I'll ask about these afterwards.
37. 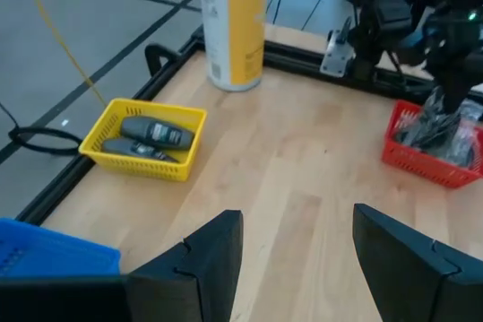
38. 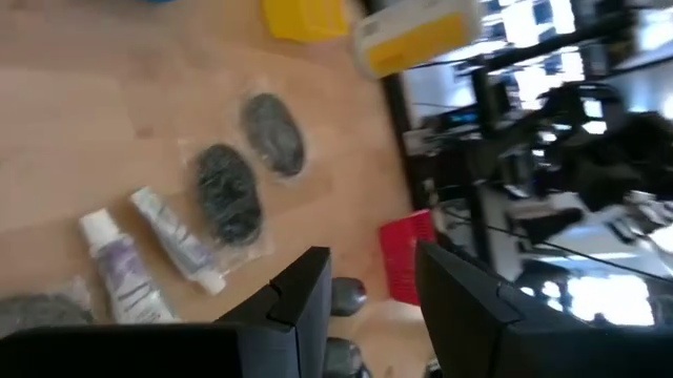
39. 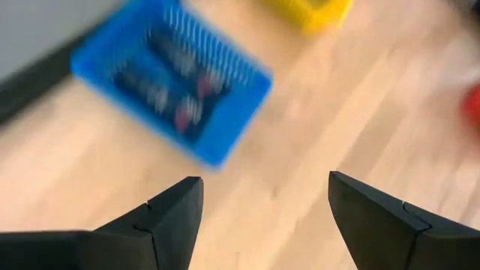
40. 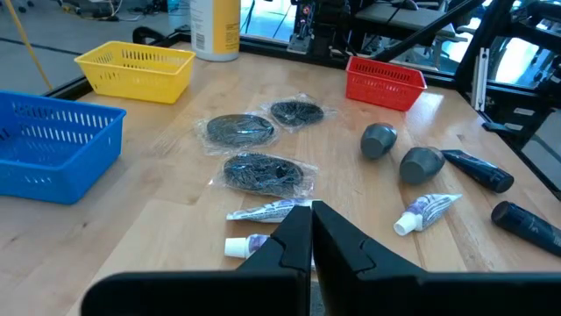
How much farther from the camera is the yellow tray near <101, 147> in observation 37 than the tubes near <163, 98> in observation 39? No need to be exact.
0.15 m
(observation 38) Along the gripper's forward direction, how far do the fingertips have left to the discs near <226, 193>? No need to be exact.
0.20 m
